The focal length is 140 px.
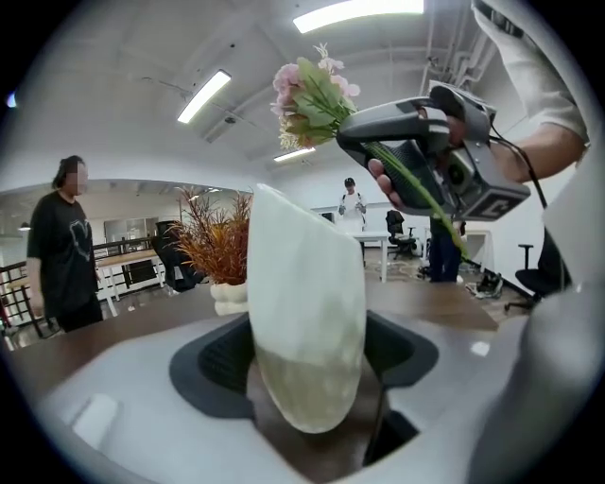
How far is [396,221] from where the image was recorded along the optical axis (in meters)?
3.072

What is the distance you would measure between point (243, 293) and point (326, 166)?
4.767 m

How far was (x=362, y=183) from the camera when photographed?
393.0cm

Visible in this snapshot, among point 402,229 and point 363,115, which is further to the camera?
point 402,229

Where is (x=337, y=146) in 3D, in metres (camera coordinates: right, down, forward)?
(0.911, -2.725, 3.598)

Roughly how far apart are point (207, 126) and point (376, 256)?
16.828 ft

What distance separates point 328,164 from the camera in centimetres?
419.6

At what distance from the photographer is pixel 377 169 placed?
12.7cm

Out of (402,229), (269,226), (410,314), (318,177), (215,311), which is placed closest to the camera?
(269,226)

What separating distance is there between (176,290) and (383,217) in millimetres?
4808

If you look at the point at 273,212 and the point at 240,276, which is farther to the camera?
the point at 240,276

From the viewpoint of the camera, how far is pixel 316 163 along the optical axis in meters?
4.329

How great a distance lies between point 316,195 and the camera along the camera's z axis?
14.902 ft

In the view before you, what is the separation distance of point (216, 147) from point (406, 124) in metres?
4.524

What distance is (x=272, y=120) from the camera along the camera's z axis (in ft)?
8.641

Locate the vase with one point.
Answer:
(307, 321)

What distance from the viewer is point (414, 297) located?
27.8 centimetres

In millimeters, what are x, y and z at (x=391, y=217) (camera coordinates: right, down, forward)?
(2088, -571, 3100)
